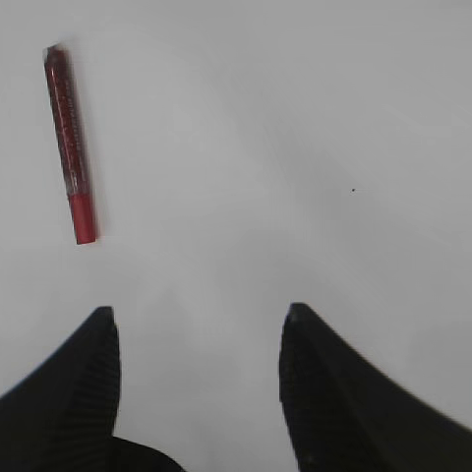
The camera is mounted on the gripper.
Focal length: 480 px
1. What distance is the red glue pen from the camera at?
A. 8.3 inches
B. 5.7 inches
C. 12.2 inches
C
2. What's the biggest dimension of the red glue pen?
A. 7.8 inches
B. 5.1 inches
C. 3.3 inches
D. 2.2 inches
B
